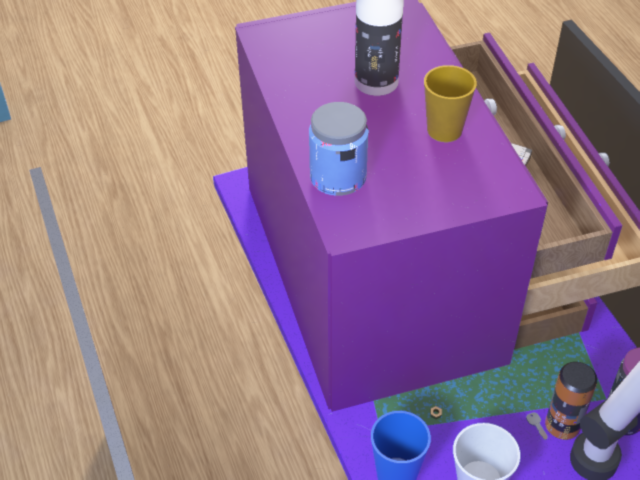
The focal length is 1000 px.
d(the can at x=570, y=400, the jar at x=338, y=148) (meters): 0.50
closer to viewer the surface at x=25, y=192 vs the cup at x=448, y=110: cup at x=448, y=110
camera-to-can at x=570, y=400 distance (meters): 1.41
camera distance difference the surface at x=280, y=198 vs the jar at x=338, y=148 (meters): 0.26
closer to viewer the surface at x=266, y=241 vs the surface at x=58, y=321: surface at x=266, y=241
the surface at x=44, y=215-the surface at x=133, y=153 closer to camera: surface at x=44, y=215
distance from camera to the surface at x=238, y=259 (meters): 2.66
